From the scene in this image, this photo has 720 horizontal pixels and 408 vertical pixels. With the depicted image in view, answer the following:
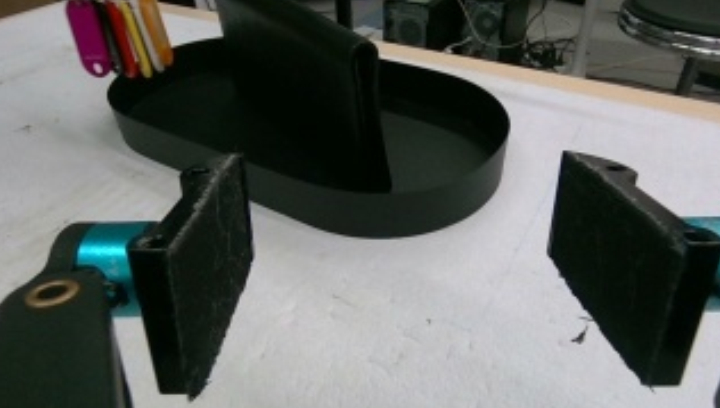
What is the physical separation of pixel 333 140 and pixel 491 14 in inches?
62.30

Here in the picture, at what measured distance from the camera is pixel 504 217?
268mm

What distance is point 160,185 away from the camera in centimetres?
31.0

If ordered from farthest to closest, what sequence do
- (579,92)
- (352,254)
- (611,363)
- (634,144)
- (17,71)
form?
(17,71) → (579,92) → (634,144) → (352,254) → (611,363)

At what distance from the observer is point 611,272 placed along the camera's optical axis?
0.092 metres

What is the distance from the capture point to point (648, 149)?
317 mm

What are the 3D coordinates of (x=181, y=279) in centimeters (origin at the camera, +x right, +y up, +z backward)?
(-2.7, -1.2, -7.5)

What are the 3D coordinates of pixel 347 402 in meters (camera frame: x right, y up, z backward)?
(-0.005, -0.076, -0.187)

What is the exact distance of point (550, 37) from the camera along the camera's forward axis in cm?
214.6

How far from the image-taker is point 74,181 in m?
0.318

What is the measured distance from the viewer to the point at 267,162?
325 mm

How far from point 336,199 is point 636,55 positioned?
6.969 ft

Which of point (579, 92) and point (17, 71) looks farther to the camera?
point (17, 71)

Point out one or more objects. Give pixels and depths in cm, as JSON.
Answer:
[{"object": "upright black block", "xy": [301, 67], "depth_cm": 27.7}, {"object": "key tags", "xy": [112, 28], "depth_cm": 30.1}]

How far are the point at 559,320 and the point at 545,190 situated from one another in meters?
0.097

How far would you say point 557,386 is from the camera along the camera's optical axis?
0.187 metres

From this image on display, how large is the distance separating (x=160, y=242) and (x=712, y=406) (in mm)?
200

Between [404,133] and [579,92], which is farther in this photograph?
[579,92]
